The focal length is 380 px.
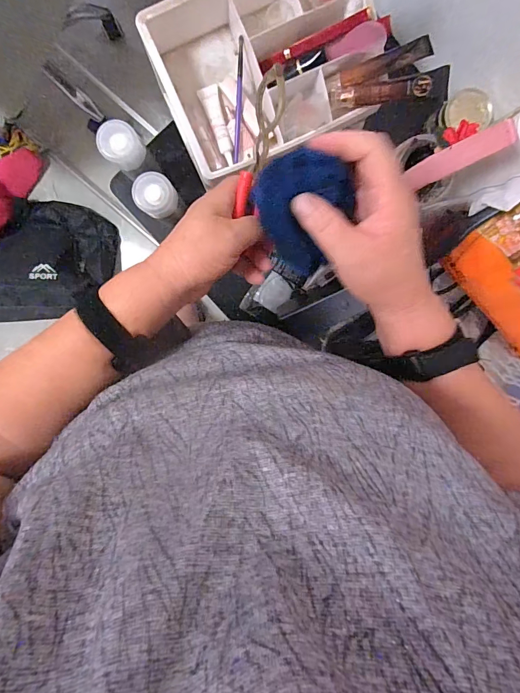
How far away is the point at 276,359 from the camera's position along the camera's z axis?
0.273 meters

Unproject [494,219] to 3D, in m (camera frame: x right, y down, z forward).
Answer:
(0.303, -0.166, 0.478)

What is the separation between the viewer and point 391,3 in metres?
0.530

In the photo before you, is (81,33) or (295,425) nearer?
(295,425)

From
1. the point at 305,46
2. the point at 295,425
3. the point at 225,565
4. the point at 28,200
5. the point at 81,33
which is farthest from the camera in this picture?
the point at 28,200

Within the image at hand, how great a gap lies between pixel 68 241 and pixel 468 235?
3.689 feet

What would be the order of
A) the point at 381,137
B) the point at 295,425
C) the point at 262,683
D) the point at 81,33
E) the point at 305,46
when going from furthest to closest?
the point at 81,33 → the point at 305,46 → the point at 381,137 → the point at 295,425 → the point at 262,683

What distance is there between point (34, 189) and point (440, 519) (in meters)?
1.432

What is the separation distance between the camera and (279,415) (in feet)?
0.687

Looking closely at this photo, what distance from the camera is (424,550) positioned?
6.31 inches

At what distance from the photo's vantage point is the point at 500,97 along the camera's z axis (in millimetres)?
498

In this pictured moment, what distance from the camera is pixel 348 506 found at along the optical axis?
16.5cm

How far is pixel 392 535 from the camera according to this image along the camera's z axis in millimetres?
159

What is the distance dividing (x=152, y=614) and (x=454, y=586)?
4.42 inches

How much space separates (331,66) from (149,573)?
1.558 ft

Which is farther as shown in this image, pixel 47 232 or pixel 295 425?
pixel 47 232

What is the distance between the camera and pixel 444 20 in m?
0.509

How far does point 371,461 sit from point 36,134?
1.420 metres

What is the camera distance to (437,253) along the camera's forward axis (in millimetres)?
541

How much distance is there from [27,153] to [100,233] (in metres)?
0.341

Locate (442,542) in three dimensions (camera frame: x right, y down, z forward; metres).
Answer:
(0.078, 0.083, 0.170)

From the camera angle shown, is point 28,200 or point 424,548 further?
point 28,200

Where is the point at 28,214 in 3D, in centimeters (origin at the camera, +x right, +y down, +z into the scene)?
(-74.4, -42.7, 116.1)
